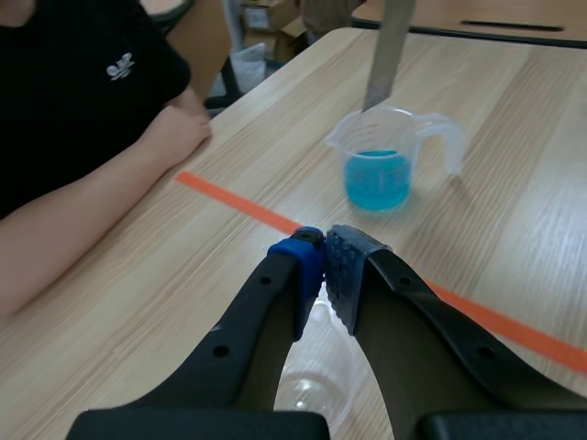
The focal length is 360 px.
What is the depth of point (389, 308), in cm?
9.0
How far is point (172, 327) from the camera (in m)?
0.358
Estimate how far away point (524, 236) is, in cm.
36.1
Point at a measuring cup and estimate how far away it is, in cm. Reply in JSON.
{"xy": [378, 141], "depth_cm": 43.1}
